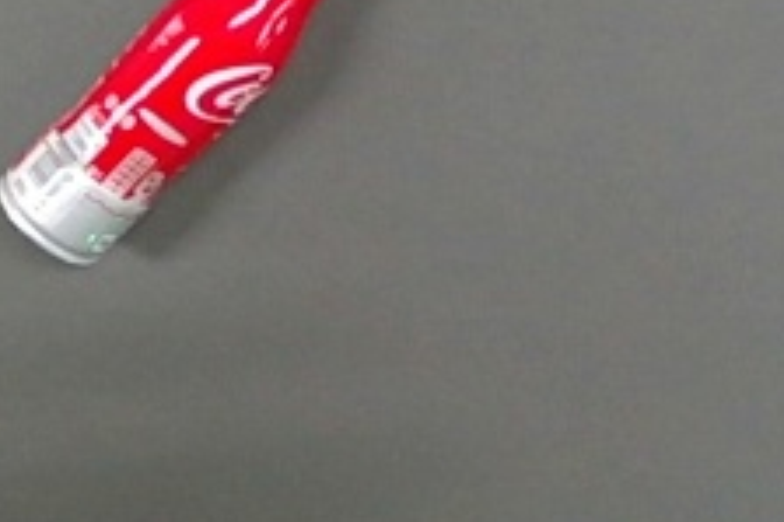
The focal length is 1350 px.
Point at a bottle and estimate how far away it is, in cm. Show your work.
Location: (208, 54)
Edges: (149, 25), (241, 117)
Size in the image = √((241 − 149)² + (117 − 25)²) = 130 px
Actual size ≈ 5.0 cm
Distance from the camera = focal length × actual size / size in the image = 1350 × 5.0 / 130 = 51.9 cm
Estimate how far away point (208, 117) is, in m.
0.522
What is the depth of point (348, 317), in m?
0.595
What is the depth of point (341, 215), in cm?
58.9
